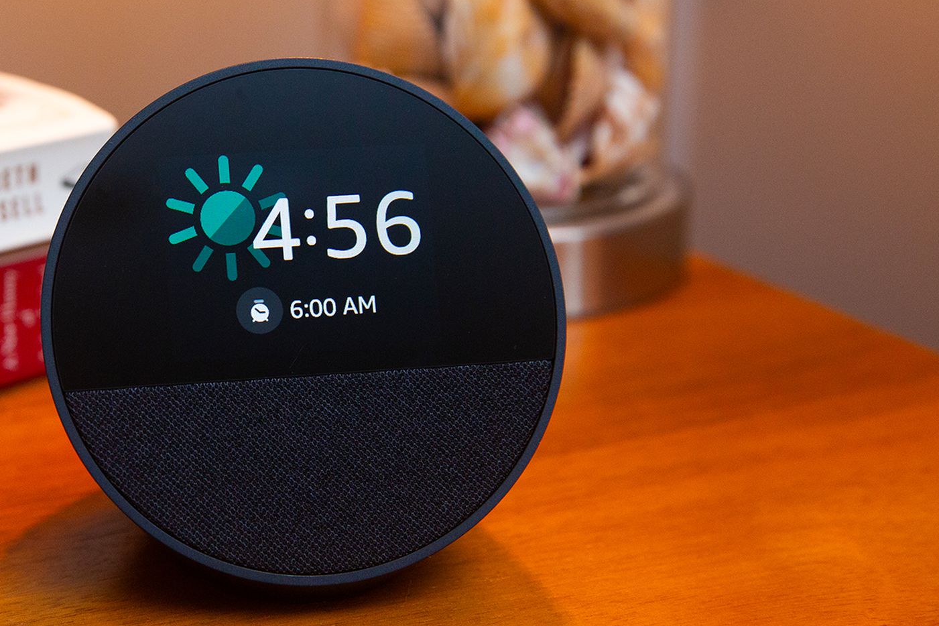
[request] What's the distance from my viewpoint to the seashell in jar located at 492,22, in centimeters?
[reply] It's about 57.8 centimeters away.
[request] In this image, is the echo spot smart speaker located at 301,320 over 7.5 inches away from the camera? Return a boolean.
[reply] True
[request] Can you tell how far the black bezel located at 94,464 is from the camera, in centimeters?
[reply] That's 44.0 centimeters.
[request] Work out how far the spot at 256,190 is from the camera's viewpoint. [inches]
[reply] Looks like 17.4 inches.
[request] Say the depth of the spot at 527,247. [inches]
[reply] 17.7 inches or so.
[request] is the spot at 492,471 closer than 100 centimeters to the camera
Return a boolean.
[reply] True
